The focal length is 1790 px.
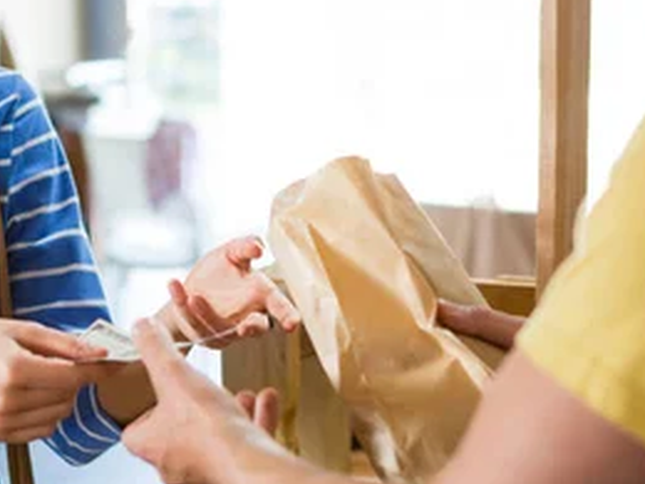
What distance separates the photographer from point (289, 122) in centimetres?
565

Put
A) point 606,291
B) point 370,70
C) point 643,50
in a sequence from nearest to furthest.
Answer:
point 606,291
point 643,50
point 370,70

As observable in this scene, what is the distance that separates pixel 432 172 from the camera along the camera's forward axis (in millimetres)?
5039

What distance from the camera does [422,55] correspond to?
5.10 m

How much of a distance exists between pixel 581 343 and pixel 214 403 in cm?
37

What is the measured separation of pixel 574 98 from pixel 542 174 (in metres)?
0.10

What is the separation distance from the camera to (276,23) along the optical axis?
18.5ft

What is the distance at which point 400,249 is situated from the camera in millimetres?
1641

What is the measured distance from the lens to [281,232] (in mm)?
1623

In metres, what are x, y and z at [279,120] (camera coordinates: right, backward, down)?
(-0.14, -5.69, -0.39)

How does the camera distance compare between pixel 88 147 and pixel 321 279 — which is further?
pixel 88 147

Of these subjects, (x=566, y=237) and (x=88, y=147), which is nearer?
(x=566, y=237)

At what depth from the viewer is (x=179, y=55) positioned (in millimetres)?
6407

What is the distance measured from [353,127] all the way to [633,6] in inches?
45.6

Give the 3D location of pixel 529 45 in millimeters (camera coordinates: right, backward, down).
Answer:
(562, -4852, -532)

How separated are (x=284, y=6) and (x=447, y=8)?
745 millimetres

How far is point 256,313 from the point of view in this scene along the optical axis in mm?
1780

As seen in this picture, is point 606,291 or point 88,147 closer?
point 606,291

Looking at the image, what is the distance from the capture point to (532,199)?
475 cm

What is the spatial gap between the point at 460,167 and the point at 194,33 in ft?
5.53

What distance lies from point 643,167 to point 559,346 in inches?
3.9

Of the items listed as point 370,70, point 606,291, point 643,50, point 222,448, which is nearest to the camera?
point 606,291

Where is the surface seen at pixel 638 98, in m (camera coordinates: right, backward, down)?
(0.77, -4.37, -0.35)
